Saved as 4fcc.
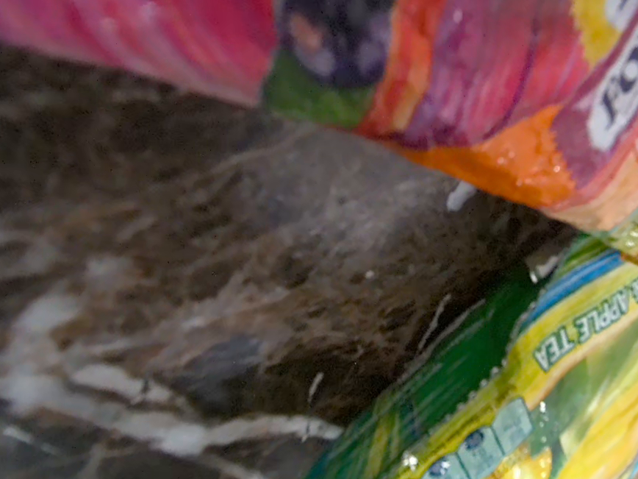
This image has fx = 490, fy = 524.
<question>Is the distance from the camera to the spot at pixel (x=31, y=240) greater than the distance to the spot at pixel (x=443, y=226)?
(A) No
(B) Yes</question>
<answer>A</answer>
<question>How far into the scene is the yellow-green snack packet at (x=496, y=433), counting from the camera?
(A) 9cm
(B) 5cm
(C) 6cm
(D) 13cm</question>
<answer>A</answer>
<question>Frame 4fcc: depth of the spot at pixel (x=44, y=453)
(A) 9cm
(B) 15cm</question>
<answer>A</answer>
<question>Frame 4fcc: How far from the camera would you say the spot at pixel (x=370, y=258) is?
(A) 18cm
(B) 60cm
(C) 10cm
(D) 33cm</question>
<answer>C</answer>
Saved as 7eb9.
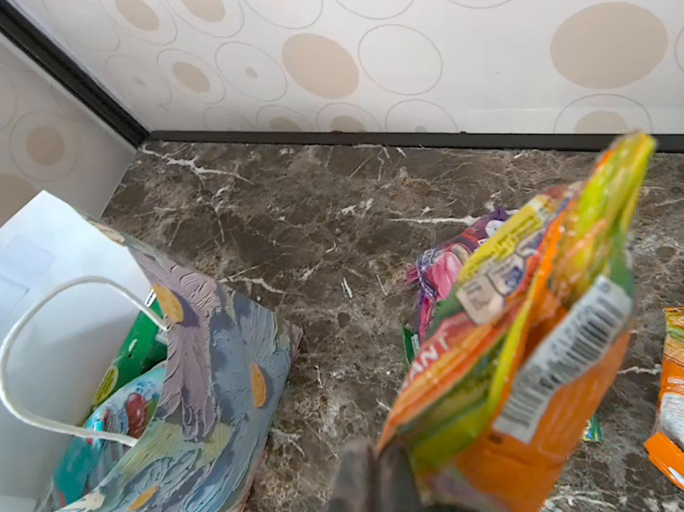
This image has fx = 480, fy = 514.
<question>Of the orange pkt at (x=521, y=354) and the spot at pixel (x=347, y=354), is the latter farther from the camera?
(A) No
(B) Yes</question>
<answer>B</answer>
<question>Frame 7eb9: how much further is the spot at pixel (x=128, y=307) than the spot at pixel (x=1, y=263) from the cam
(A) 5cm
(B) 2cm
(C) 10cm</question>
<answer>C</answer>
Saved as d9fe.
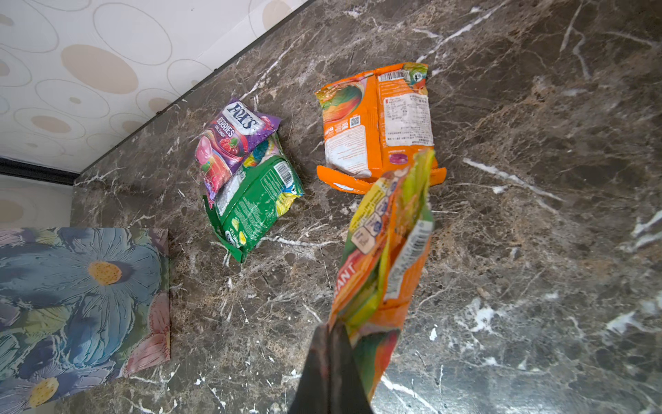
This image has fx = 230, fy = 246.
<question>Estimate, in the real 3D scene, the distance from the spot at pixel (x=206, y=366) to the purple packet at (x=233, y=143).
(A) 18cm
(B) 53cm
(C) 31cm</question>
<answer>C</answer>
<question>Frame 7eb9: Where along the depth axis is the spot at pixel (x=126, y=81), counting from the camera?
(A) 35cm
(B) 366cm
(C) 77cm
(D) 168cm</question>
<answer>C</answer>
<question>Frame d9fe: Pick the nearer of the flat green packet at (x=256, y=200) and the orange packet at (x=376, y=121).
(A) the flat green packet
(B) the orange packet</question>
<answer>B</answer>
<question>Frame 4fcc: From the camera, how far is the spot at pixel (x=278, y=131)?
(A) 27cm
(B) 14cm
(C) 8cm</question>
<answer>C</answer>
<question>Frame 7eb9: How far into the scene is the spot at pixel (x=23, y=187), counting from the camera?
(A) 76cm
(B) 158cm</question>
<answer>A</answer>
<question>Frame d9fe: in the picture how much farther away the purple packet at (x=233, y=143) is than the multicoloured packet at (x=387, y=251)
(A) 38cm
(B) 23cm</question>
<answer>B</answer>
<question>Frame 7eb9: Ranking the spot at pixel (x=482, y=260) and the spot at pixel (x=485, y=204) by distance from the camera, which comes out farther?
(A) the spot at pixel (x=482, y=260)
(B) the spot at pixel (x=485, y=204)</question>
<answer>B</answer>
